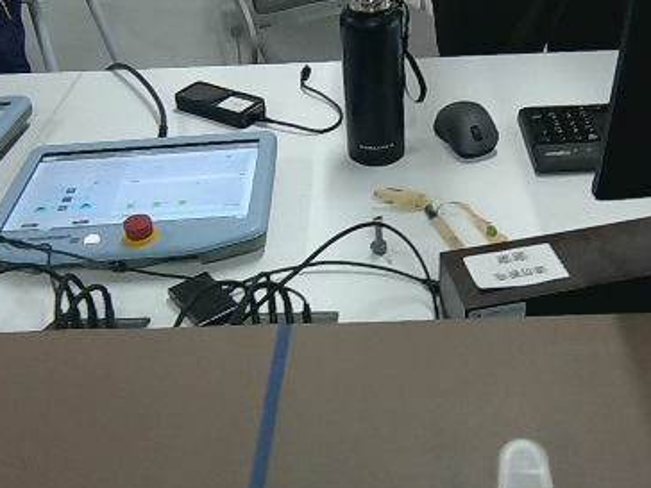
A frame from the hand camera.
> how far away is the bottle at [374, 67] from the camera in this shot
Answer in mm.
Maybe 917 mm.
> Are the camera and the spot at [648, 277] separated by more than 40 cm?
yes
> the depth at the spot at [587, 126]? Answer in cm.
The spot at [587, 126] sits about 99.1 cm away.
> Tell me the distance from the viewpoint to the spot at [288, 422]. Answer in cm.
It's roughly 54.6 cm from the lens.
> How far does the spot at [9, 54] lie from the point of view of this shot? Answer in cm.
Around 157.9 cm.
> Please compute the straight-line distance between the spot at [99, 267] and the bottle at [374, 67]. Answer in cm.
approx 36.4 cm
